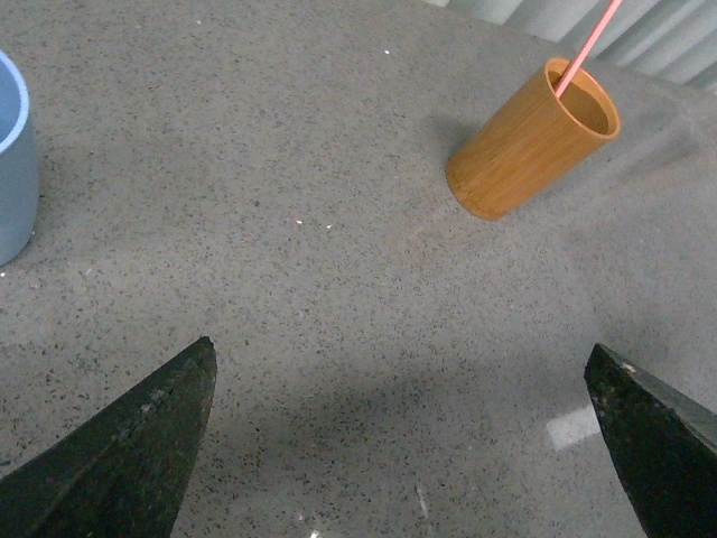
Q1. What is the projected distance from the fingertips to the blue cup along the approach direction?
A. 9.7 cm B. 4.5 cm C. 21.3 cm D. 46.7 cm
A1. A

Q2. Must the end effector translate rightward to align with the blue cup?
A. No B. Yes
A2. A

